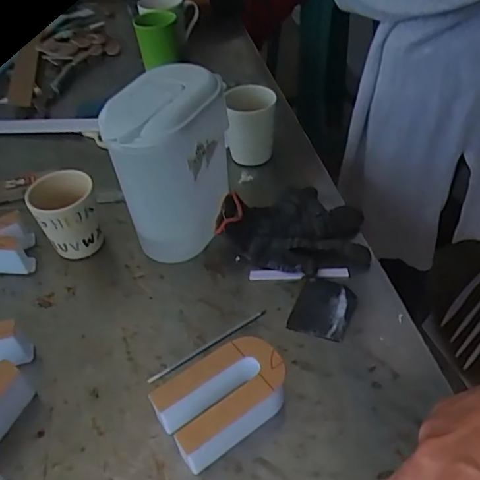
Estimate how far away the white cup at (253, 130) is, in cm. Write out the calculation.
Edge pixels: (250, 84), (250, 166)
Real span ≈ 11.2 cm
Span in pixels = 166 - 84 = 82 px
Focal length ≈ 500 px
Distance = focal length * real span / span in pixels = 500 * 11.2 / 82 = 68.3 cm
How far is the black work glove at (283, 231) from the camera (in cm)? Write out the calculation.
Edge pixels: (215, 228), (363, 220)
Real span ≈ 17.4 cm
Span in pixels = sqrt((363 - 215)^2 + (228 - 220)^2) = 148 px
Distance = focal length * real span / span in pixels = 500 * 17.4 / 148 = 58.8 cm
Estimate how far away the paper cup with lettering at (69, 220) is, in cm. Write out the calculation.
Edge pixels: (56, 170), (74, 260)
Real span ≈ 10.6 cm
Span in pixels = sqrt((74 - 56)^2 + (260 - 170)^2) = 92 px
Distance = focal length * real span / span in pixels = 500 * 10.6 / 92 = 57.6 cm
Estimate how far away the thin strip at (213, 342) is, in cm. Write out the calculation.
Edge pixels: (147, 383), (266, 311)
Real span ≈ 13.7 cm
Span in pixels = sqrt((266 - 147)^2 + (383 - 311)^2) = 139 px
Distance = focal length * real span / span in pixels = 500 * 13.7 / 139 = 49.3 cm
